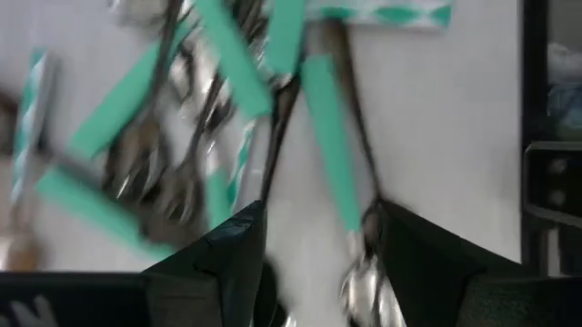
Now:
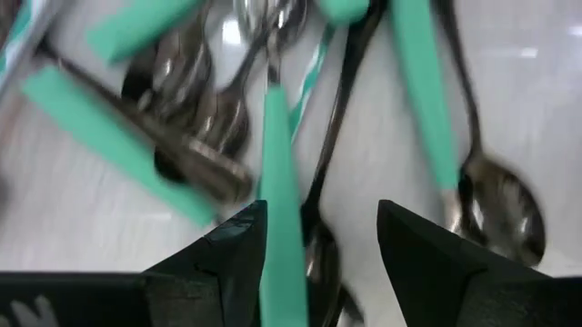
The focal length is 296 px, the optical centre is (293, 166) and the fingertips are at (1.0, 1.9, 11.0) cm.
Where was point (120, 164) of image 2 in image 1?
[115, 232]
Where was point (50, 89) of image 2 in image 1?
[55, 186]
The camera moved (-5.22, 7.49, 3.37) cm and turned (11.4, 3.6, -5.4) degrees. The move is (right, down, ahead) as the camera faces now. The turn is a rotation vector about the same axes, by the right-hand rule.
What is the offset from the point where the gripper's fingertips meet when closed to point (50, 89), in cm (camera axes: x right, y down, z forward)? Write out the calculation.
Match in image 1: (55, 186)
Lens distortion: small
Corrected for the turn = (55, 186) rotated by (-11.4, -3.6, 5.4) degrees = (12, 224)
Shift in y = 224 - 89 = 135 px
Pixels from centre = 224 - 166 = 58 px
Depth = (focal length × move down - pixels from centre × move ahead) / shift = (296 × 7.49 - 58 × 3.37) / 135 = (2217.04 - 195.46) / 135 = 2021.58 / 135 = 15.0 cm
Right of the camera ≈ -12.5 cm
Down from the camera ≈ -3.9 cm
From the fingertips = (right, down, depth) - fingertips = (-12.5, -3.9, 15.0) - (1.0, 1.9, 11.0) = (-13.5, -5.8, 4.0) cm
Between the fingers? no
